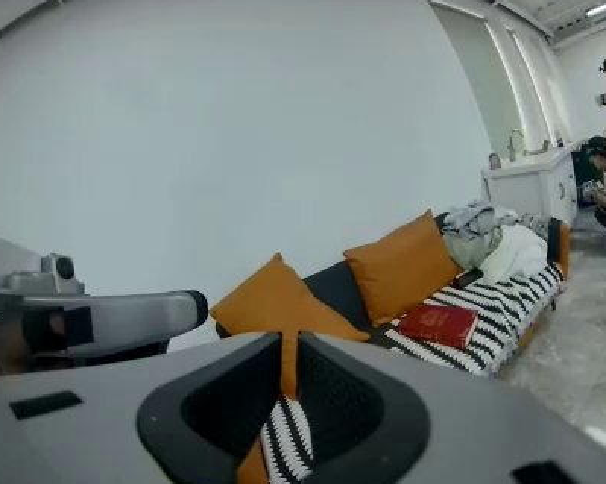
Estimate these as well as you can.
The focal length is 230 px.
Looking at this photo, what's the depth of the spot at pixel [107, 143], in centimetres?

84.6

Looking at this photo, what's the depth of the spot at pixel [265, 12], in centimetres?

98.0

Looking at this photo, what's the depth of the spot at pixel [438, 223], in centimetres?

127.4

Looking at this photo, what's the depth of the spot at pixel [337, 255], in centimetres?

117.7

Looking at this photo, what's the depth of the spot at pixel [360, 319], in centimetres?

111.5

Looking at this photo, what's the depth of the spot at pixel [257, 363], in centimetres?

8.7

